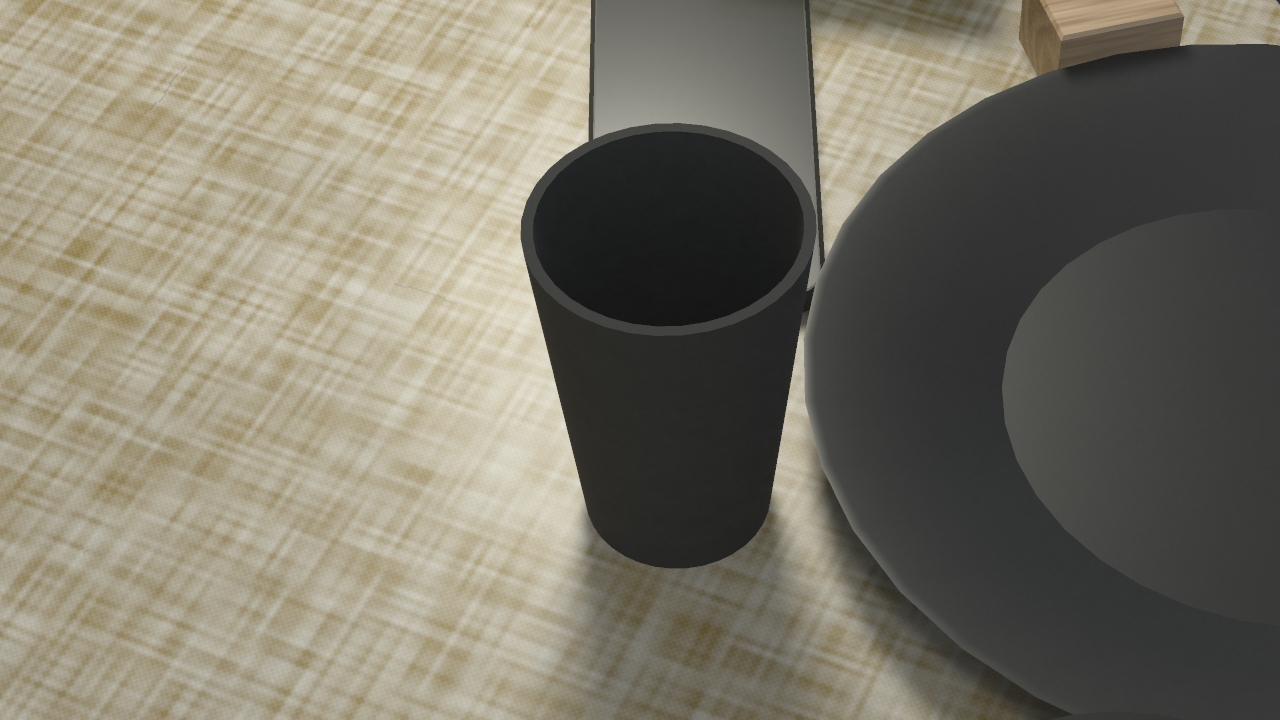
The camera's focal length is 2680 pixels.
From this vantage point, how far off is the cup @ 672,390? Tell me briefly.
From the lens, the cup @ 672,390 is about 64.5 cm away.

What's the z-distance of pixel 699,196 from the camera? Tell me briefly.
The distance between the lens and pixel 699,196 is 68.5 cm.

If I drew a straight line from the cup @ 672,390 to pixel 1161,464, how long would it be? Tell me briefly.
Measured in 3D, the distance from the cup @ 672,390 to pixel 1161,464 is 15.7 cm.

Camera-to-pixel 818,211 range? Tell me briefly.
The distance from the camera to pixel 818,211 is 78.8 cm.

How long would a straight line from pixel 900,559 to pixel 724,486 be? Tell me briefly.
Between pixel 900,559 and pixel 724,486, the distance is 4.9 cm.

